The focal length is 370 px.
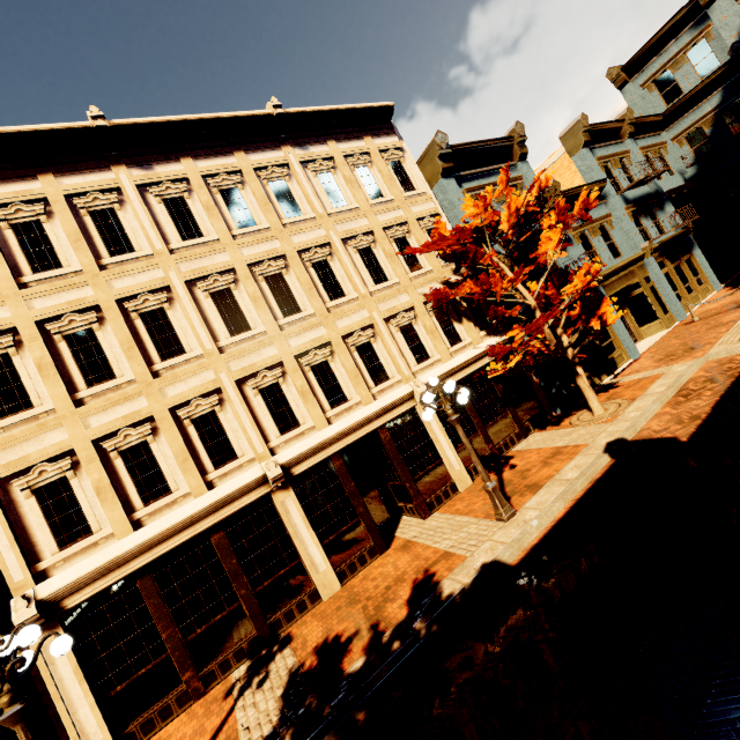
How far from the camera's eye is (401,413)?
11.4 m

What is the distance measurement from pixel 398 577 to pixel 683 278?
22276mm

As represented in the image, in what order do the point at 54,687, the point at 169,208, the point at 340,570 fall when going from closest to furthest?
the point at 54,687
the point at 340,570
the point at 169,208

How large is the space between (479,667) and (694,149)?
2998 centimetres

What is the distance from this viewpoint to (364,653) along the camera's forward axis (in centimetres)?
656

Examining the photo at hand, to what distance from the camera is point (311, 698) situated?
615 cm

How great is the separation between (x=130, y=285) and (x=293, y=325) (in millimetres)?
4184

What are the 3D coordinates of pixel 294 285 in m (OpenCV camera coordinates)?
(-2.31, -2.59, 11.28)

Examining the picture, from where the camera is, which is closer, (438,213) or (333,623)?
(333,623)

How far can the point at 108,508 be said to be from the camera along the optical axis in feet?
26.1

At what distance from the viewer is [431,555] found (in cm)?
871

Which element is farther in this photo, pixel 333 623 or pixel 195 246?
pixel 195 246

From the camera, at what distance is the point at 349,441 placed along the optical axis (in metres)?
10.5

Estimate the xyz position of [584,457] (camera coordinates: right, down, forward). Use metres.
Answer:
(5.53, 2.25, 9.54)

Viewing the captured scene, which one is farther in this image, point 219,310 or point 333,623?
point 219,310

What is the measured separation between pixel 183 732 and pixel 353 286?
1125 cm

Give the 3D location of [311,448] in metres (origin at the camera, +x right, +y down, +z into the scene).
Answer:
(-1.55, 2.07, 9.84)

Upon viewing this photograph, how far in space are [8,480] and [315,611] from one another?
7193 mm

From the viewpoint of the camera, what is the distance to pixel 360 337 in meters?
11.6

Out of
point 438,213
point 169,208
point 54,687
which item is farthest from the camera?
point 438,213

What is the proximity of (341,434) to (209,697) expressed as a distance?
6.23 metres

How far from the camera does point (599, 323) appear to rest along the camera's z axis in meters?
11.1

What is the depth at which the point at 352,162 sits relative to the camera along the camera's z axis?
43.8 feet
